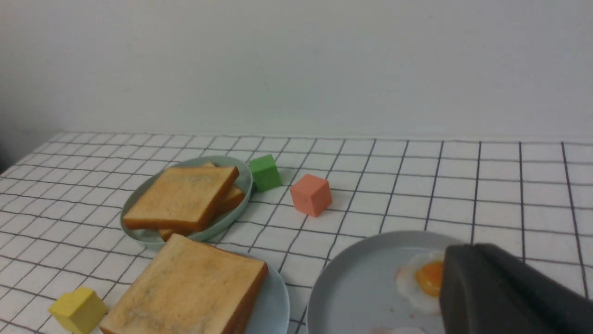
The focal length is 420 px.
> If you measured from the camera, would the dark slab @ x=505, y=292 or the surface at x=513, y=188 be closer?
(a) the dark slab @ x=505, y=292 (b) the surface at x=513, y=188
a
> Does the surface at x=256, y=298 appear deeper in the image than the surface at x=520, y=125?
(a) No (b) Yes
a
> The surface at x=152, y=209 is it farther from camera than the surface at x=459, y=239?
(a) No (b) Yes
b
